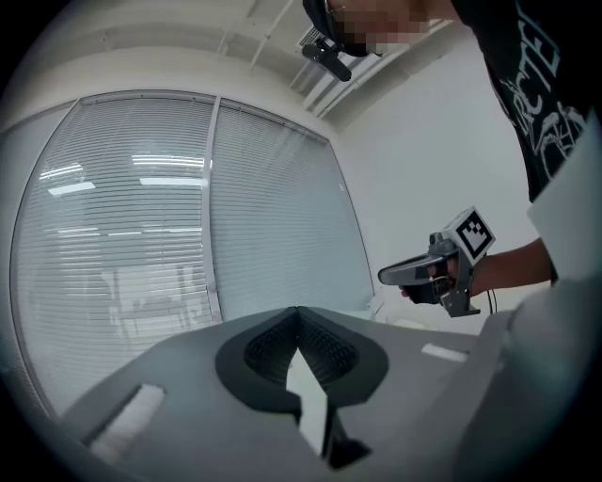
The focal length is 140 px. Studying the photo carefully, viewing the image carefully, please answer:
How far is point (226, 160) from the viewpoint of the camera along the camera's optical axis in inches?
24.39

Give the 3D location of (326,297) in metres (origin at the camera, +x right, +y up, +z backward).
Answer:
(0.148, -0.324, -0.782)

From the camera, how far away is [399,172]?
1.071 meters

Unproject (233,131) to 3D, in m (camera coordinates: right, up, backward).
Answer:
(-0.406, 0.661, -0.681)

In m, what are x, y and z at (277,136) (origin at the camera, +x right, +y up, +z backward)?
(-0.177, 0.768, -0.891)

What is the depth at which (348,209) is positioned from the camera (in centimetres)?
117.6

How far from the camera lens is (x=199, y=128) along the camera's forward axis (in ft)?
1.790

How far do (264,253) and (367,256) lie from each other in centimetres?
92.6

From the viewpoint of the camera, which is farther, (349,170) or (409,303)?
(349,170)

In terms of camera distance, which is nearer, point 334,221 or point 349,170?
point 334,221

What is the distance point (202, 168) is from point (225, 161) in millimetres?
130

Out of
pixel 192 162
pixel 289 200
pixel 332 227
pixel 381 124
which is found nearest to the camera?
pixel 192 162

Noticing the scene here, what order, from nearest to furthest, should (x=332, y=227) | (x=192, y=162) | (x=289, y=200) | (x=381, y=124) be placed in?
(x=192, y=162)
(x=289, y=200)
(x=332, y=227)
(x=381, y=124)

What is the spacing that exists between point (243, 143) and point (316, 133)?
2.782 ft

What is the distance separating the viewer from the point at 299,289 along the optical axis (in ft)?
2.272

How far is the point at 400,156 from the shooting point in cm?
106.2

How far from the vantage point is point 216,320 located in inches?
17.30

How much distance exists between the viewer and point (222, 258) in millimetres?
519

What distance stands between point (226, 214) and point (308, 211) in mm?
479

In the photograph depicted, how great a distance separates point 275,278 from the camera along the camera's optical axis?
631 millimetres

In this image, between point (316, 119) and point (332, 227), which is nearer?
point (332, 227)

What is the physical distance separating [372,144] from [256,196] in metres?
1.398

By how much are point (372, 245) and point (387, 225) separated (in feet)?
0.700
